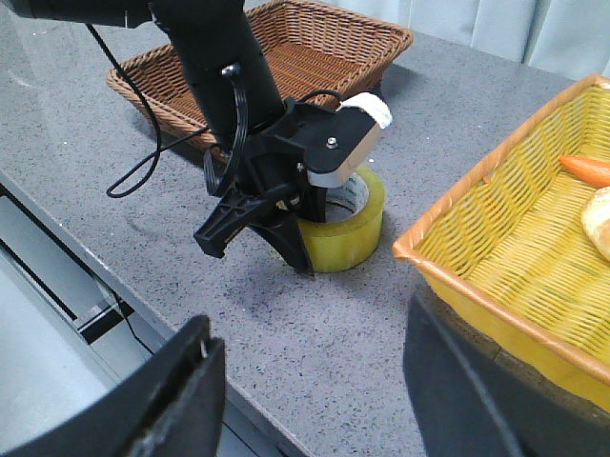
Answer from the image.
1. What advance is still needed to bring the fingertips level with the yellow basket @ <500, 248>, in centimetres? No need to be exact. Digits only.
29
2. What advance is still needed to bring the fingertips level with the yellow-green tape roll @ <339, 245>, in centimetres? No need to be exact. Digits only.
26
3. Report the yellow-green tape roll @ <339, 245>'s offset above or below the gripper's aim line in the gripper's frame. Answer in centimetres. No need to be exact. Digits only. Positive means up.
-9
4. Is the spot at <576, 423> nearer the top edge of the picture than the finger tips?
no
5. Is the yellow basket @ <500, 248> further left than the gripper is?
no
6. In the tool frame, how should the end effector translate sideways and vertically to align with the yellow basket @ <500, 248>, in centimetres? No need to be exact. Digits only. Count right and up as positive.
17, -10
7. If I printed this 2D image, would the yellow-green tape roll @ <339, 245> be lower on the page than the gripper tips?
no
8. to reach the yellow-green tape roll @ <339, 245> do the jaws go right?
yes
